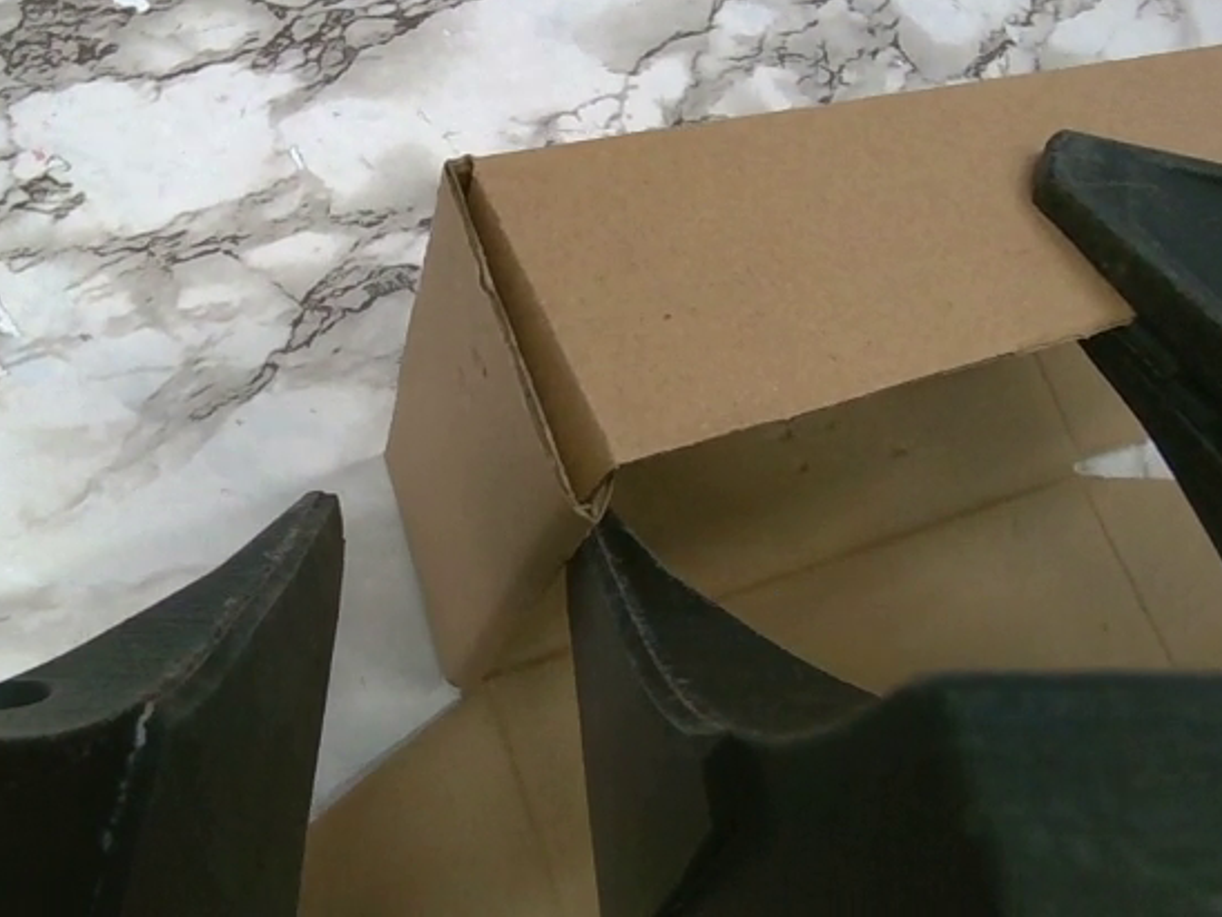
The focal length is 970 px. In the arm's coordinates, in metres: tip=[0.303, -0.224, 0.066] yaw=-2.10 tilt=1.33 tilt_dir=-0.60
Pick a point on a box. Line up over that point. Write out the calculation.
Box: pixel (754, 315)
Spot straight below the gripper: (450, 514)
Offset right in the picture ≈ 0.030 m
Offset up in the picture ≈ 0.014 m
Picture right, in the arm's axes = (cos(yaw), sin(yaw)) = (cos(-2.10), sin(-2.10)) = (-0.505, -0.863)
Picture up, in the arm's axes = (-sin(yaw), cos(yaw)) = (0.863, -0.505)
Move = offset right × picture right + offset up × picture up = 0.030 × (-0.505, -0.863) + 0.014 × (0.863, -0.505) = (-0.003, -0.033) m
Target = tip + move = (0.303, -0.224) + (-0.003, -0.033) = (0.300, -0.257) m
Length of the move = √((-0.003)² + (-0.033)²) = 0.033 m
Lined up to begin with (within 0.02 m)? 0.033 ≥ 0.02, so no
